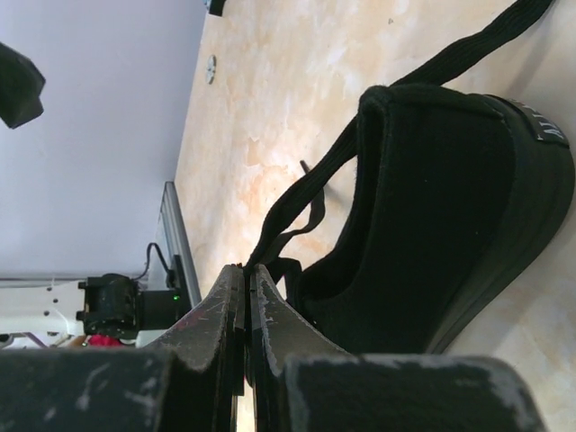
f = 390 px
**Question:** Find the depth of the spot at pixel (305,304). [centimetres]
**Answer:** around 16.6 cm

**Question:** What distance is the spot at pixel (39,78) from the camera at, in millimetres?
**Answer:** around 187 mm

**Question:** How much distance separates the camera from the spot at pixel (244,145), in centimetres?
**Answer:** around 42.1 cm

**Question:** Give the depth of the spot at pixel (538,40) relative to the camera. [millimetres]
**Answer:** around 151 mm

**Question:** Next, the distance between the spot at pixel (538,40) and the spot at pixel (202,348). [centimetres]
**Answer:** around 16.2 cm

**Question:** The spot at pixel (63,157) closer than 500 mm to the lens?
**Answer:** no

